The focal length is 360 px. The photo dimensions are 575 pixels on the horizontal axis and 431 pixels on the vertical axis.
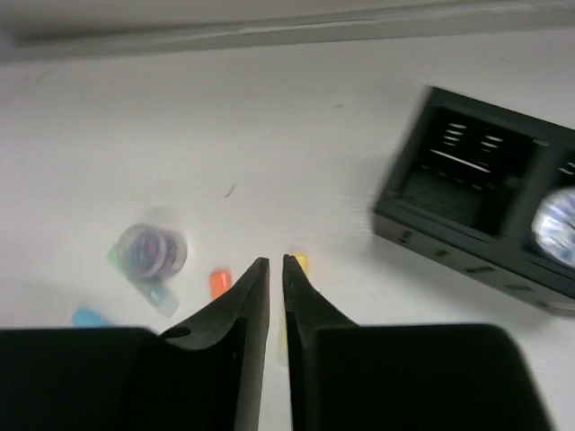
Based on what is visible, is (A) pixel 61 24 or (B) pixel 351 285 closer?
(B) pixel 351 285

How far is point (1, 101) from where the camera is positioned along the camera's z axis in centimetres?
55.9

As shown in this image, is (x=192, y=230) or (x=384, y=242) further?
(x=192, y=230)

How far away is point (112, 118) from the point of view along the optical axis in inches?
19.64

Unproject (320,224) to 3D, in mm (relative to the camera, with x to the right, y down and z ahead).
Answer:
(35, 8, 401)

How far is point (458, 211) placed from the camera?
13.91 inches

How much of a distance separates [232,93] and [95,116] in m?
0.21

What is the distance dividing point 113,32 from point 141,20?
68 millimetres

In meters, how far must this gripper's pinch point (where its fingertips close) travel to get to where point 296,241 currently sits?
0.26

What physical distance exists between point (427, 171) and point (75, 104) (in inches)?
19.61

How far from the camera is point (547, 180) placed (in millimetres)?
236

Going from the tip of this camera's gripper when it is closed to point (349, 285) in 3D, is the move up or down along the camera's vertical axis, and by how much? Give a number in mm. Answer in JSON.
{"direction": "down", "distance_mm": 53}

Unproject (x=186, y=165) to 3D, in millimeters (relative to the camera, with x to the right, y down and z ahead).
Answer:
(-132, -67, 456)

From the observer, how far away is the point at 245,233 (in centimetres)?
42.0

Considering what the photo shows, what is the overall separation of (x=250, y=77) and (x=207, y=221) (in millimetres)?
193

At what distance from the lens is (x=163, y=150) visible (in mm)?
469

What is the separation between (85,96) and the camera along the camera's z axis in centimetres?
51.8

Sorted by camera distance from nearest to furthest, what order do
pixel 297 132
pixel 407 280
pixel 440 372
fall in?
pixel 440 372 < pixel 407 280 < pixel 297 132

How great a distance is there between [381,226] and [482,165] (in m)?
0.11

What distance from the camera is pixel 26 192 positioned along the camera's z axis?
1.682ft

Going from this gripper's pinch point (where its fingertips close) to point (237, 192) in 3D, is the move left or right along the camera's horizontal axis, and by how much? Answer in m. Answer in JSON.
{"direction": "left", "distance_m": 0.057}

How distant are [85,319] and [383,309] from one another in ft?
1.18

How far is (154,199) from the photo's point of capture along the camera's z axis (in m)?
0.46

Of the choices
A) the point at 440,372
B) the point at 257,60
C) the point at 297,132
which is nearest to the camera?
the point at 440,372

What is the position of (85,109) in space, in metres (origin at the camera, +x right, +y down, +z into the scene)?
(-0.297, -0.159, 0.514)

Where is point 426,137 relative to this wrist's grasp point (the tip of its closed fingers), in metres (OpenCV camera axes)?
(0.109, -0.080, 0.118)

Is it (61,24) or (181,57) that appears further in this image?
(61,24)
